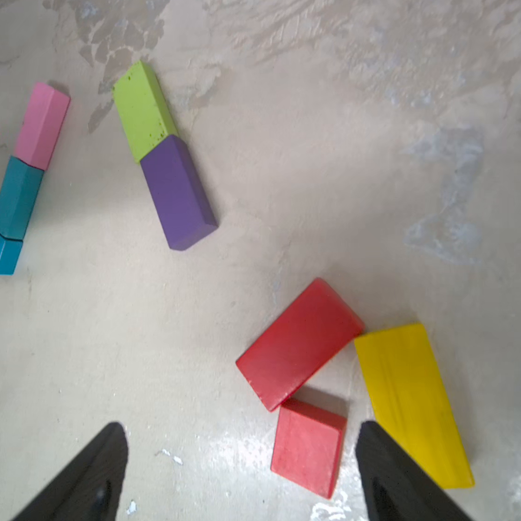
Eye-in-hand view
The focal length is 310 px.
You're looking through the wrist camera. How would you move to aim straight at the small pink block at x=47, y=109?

Approximately 15.9 centimeters to the left and 8.1 centimeters up.

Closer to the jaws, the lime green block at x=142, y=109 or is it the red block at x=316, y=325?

That would be the red block.

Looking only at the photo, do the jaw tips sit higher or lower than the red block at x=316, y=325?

In the photo, the jaw tips appear lower than the red block at x=316, y=325.

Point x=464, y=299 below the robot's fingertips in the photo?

No.

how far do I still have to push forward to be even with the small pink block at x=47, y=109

Something like 21.4 centimeters.

